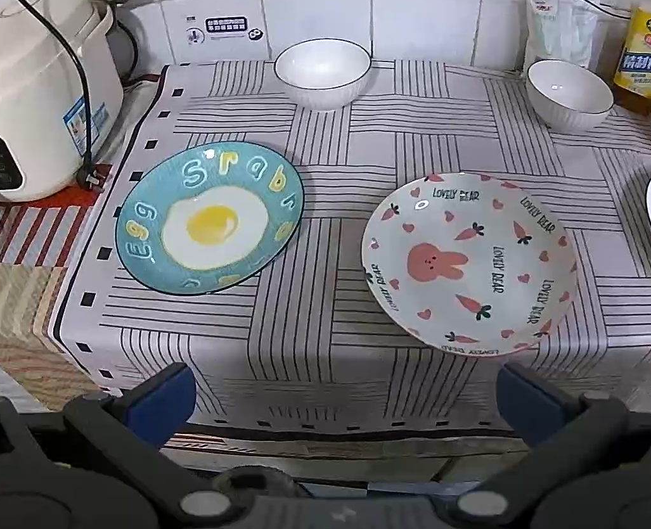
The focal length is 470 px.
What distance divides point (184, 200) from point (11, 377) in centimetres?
38.5

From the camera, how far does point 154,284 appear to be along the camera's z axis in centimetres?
42.3

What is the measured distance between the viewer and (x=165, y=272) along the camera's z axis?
0.450 m

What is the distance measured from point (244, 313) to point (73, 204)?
290 mm

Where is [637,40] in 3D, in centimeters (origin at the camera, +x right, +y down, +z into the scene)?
(42.7, -30.7, 49.0)

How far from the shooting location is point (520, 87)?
0.606 metres

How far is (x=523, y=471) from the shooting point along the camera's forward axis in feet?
0.219

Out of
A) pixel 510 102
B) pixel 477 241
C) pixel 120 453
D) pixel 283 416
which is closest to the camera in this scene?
pixel 120 453

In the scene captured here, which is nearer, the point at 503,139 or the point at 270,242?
the point at 270,242

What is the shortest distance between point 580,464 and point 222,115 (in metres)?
0.605

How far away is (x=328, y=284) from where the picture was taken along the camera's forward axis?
0.438 meters

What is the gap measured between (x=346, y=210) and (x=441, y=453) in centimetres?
42.3

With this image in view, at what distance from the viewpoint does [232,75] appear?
2.095ft

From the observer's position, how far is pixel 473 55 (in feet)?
2.082

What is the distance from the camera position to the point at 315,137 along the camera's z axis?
55.8cm

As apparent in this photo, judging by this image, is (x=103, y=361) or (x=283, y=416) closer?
(x=103, y=361)

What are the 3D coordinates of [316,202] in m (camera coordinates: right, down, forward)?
(-0.009, -0.066, 0.497)

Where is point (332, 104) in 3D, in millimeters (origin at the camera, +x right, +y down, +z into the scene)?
(8, -195, 554)

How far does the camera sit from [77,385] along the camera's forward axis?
1.802 ft

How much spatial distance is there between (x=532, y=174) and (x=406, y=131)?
16.1 centimetres

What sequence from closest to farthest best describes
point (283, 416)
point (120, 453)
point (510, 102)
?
point (120, 453)
point (283, 416)
point (510, 102)

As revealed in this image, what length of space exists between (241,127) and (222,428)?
1.290 feet

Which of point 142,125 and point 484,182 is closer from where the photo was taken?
point 484,182
